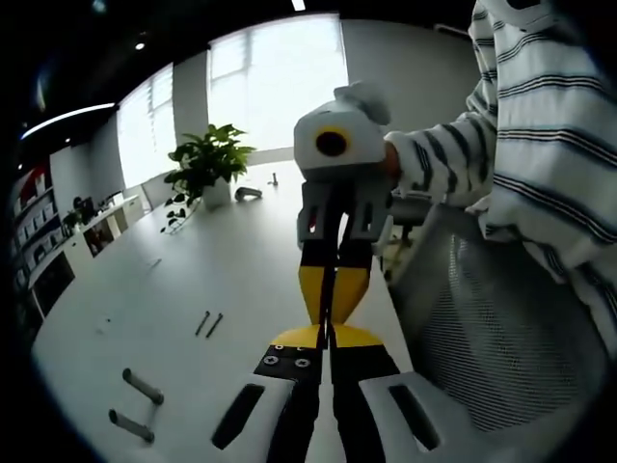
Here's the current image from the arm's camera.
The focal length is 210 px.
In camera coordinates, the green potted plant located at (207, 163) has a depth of 691 mm.
